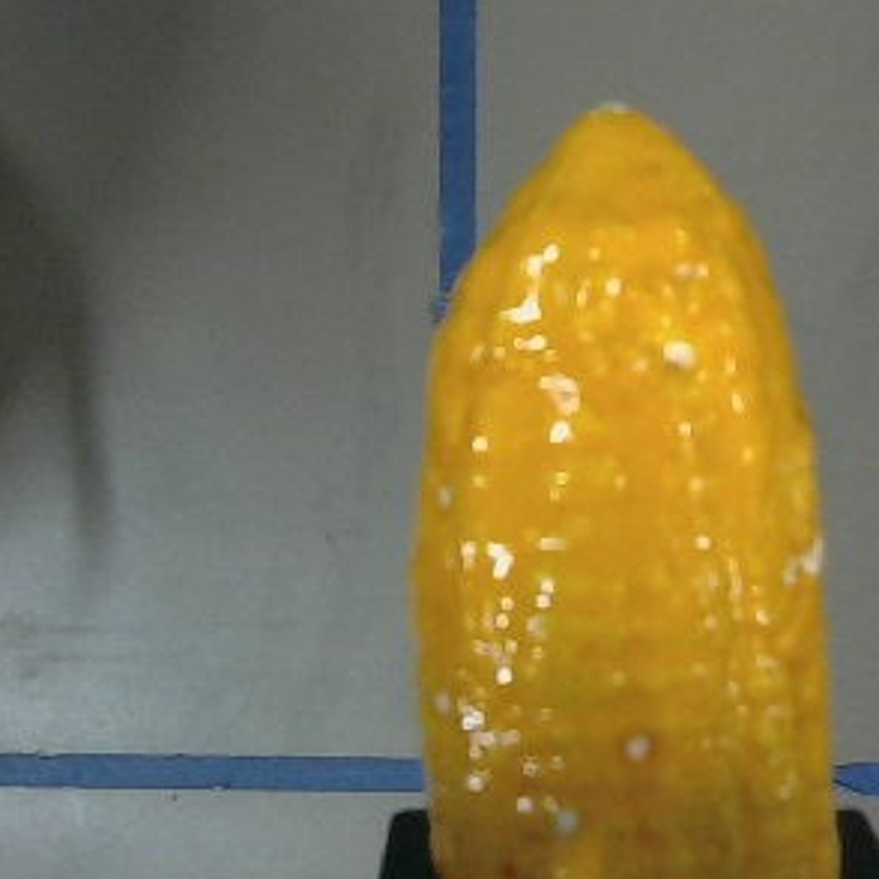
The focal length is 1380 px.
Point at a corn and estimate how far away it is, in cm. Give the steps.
Pixel: (620, 545)
Endpoints: (418, 624), (821, 604)
Size in pixels = sqrt((821 - 418)^2 + (624 - 604)^2) = 403 px
Actual size: about 3.9 cm
Distance = focal length * actual size / size in pixels = 1380 * 3.9 / 403 = 13.4 cm
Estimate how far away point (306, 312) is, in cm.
37.5
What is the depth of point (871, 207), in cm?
36.7
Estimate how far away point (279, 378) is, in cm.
37.7
